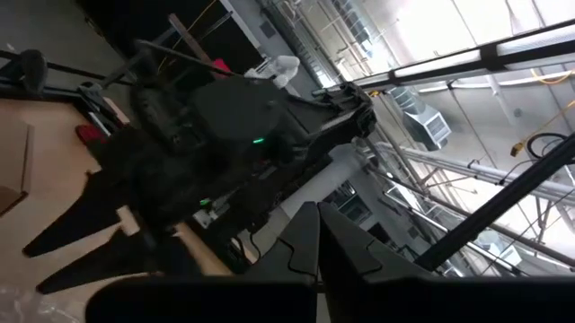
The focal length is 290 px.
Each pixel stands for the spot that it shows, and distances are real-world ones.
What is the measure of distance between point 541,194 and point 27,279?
3.854 m

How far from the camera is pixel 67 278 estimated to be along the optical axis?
0.213m

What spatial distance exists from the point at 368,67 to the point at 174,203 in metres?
4.196

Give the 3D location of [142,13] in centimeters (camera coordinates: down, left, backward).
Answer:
(-196.7, 191.0, -373.9)

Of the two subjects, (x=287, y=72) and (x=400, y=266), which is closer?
(x=400, y=266)

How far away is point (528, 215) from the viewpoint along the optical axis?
3.446 metres

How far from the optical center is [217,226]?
0.585 meters

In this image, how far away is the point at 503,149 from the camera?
325.4 cm

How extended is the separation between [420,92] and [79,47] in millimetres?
3982

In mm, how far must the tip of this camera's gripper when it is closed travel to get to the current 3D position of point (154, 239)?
169

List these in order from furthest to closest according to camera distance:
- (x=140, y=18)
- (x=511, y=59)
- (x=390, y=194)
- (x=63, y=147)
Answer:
(x=390, y=194)
(x=140, y=18)
(x=511, y=59)
(x=63, y=147)

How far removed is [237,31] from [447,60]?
9.625 feet

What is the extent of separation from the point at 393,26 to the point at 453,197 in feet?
8.923

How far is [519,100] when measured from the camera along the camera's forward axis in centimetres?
266.1

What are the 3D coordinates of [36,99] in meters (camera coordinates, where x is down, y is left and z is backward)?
(-0.092, 0.360, -0.408)

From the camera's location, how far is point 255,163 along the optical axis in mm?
255

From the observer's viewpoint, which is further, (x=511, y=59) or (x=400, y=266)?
(x=511, y=59)

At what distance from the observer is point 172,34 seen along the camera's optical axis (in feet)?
7.769

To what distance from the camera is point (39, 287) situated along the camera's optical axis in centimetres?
20.9

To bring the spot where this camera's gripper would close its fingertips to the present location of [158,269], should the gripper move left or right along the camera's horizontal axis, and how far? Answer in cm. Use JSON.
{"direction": "left", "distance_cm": 10.6}

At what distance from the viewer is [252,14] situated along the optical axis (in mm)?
4298

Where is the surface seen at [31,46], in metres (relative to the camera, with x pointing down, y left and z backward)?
(-0.864, 1.885, -2.106)

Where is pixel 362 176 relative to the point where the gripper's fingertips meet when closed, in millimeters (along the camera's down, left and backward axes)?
(176, -1159, -4532)

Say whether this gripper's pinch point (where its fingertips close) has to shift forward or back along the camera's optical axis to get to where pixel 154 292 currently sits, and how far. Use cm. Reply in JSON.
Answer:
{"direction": "back", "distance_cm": 7.5}

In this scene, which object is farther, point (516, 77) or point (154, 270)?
point (516, 77)

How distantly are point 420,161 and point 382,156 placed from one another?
590mm

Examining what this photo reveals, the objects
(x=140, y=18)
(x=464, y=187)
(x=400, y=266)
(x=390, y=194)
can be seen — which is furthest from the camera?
(x=390, y=194)
